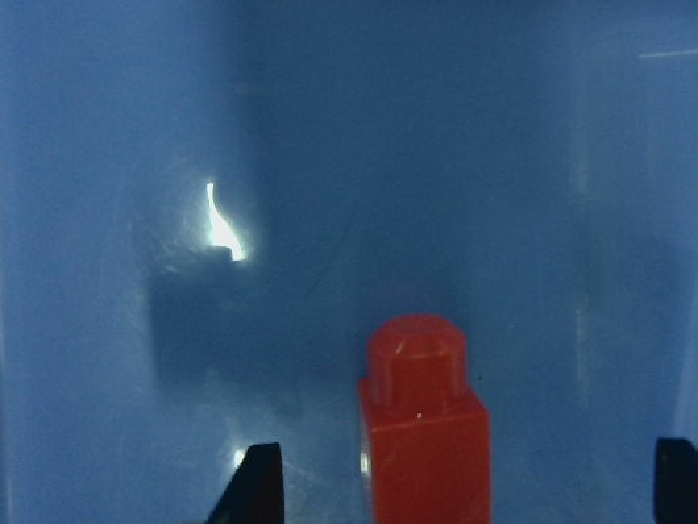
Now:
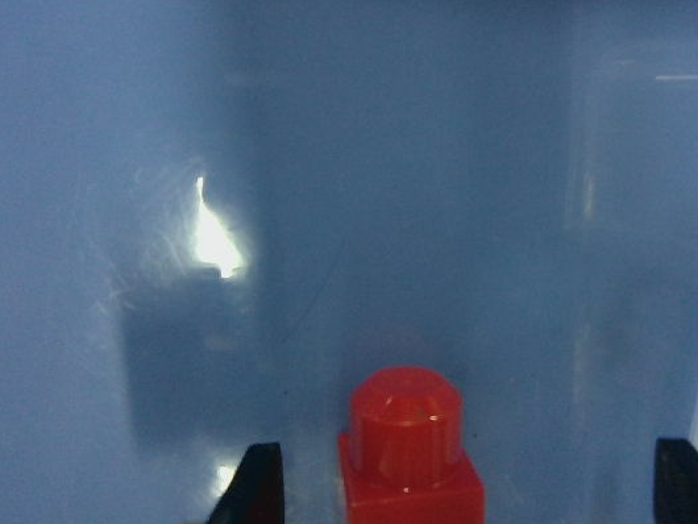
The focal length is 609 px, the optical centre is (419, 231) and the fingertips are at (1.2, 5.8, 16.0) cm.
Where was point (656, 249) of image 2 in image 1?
[639, 210]
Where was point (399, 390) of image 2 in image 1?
[410, 333]
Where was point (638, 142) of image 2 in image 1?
[622, 115]
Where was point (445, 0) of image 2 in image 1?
out of view
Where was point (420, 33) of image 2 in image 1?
[416, 23]
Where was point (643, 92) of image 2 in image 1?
[625, 71]
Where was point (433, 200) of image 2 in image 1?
[433, 168]
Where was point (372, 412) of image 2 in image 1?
[386, 351]
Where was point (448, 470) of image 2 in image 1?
[456, 399]
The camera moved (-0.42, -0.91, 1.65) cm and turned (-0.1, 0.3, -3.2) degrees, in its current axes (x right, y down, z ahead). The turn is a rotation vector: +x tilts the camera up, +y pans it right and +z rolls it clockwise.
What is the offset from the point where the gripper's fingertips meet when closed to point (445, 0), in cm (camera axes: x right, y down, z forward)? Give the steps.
Same point in image 1: out of view, so can't triangulate
Depth by eye ≈ 14.4 cm
Right of the camera = (x - centre x) * depth / focal length = (445 - 419) * 14.4 / 609 = 0.6 cm
Down from the camera = (y - centre y) * depth / focal length = (0 - 231) * 14.4 / 609 = -5.5 cm
From the fingertips = (right, down, depth) - fingertips = (0.6, -5.5, 14.4) - (1.2, 5.8, 16.0) = (-0.6, -11.3, -1.6) cm
Between the fingers? no
